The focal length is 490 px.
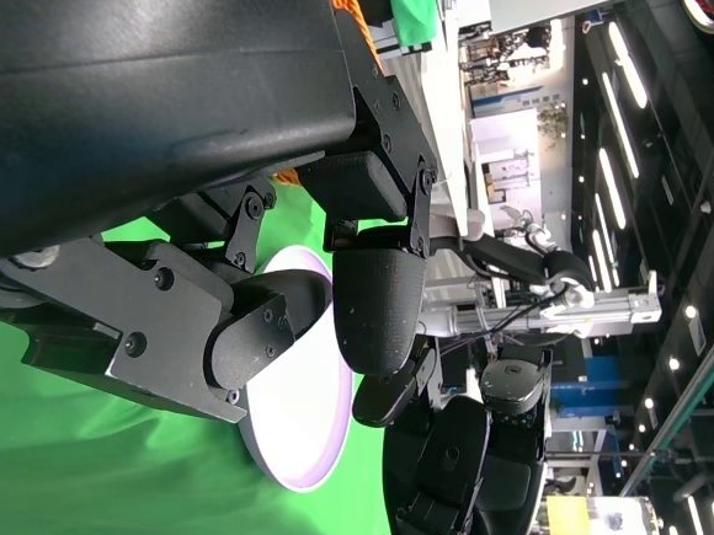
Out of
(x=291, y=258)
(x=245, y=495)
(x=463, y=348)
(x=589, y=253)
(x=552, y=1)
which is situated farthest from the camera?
(x=589, y=253)

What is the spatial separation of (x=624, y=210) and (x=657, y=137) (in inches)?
35.22

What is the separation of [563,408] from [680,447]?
1.34 meters

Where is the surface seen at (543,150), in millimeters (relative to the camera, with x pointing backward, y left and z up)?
(-5781, -2257, 1415)

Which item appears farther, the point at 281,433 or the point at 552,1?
the point at 552,1

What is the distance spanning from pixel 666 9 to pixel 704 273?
2.71 m

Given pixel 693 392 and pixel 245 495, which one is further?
pixel 693 392

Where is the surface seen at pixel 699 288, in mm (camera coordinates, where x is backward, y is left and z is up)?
(-5114, -3721, -228)

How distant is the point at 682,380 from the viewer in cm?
555.6

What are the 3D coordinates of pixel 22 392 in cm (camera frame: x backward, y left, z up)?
(-21.4, 14.8, -5.6)

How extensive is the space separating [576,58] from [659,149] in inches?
54.82

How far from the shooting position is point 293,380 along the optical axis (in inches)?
16.67

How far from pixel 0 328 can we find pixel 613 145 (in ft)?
20.84

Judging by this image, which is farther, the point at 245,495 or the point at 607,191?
the point at 607,191

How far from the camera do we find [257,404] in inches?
14.06

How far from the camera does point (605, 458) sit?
5.91 m

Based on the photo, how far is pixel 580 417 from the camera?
604.5cm

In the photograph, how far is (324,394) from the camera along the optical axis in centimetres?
47.0

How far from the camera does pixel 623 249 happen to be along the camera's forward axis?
5.83m

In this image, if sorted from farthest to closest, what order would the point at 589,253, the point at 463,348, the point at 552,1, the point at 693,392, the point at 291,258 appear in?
1. the point at 589,253
2. the point at 693,392
3. the point at 463,348
4. the point at 552,1
5. the point at 291,258

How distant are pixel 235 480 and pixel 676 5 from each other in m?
6.00

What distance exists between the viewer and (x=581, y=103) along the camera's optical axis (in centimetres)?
548.0

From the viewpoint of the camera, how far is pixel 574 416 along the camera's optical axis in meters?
6.07
